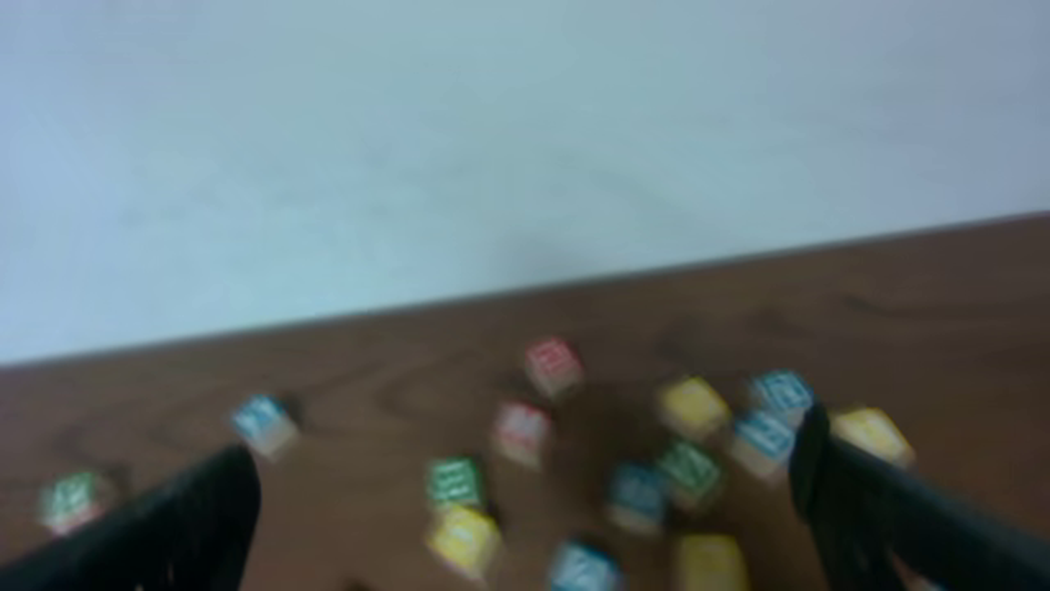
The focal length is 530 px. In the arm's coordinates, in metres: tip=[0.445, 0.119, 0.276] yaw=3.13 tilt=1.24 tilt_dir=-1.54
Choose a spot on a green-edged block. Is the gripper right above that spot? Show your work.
Green-edged block: pixel (453, 486)
Where the gripper would land: below the image
Offset right in the image ≈ -0.079 m
Offset up in the image ≈ 0.124 m
Image right, in the arm's axes = (cos(yaw), sin(yaw)) = (cos(3.13), sin(3.13)) = (-1.000, 0.012)
Image up, in the arm's axes = (-sin(yaw), cos(yaw)) = (-0.012, -1.000)
Move = offset right · image right + offset up · image up = -0.079 · (-1.000, 0.012) + 0.124 · (-0.012, -1.000) = (0.078, -0.125) m
Goal = tip + move = (0.445, 0.119) + (0.078, -0.125) = (0.523, -0.006) m
Distance to move = √(0.078² + (-0.125)²) = 0.147 m
Lined up (within 0.02 m)? 0.147 ≥ 0.02, so no
